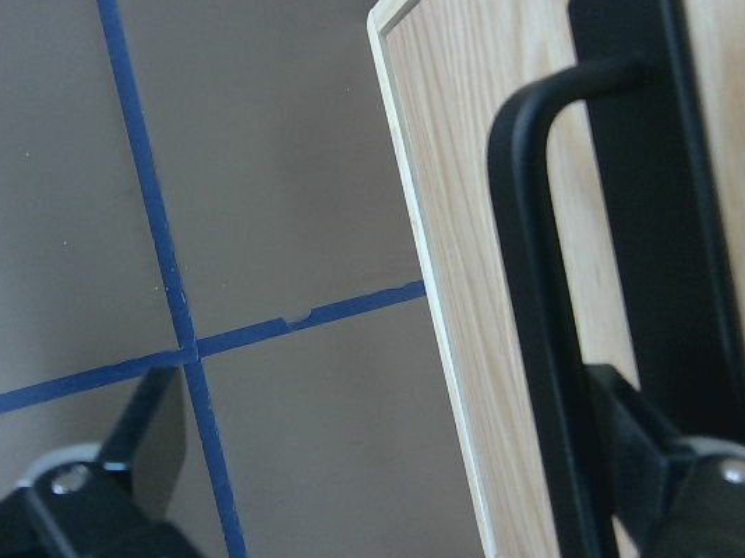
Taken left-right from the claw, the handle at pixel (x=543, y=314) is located 3.1 centimeters right.
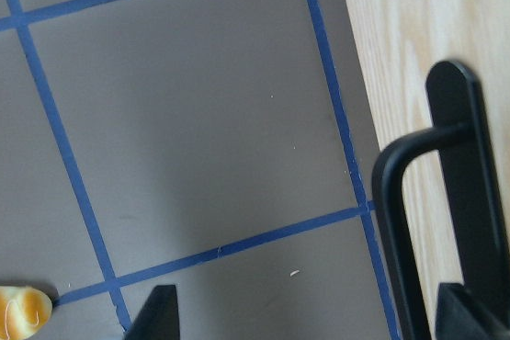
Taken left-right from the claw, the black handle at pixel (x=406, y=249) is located 3.2 centimeters right.
